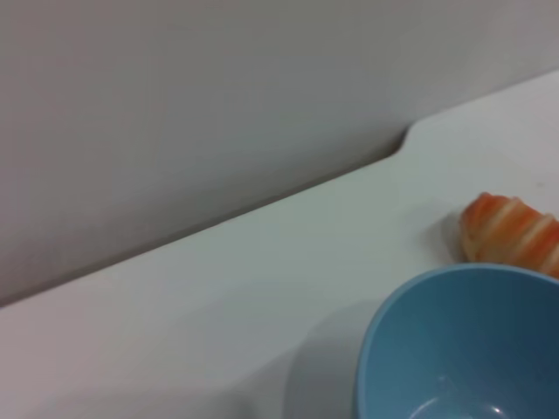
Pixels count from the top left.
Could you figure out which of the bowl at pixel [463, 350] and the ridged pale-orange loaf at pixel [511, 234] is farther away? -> the ridged pale-orange loaf
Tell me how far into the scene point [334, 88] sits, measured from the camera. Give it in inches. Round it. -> 14 in
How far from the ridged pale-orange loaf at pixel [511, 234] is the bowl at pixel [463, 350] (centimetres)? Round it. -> 9 cm
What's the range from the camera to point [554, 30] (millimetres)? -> 484 mm
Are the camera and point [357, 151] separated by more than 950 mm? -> nope
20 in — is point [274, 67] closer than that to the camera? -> yep
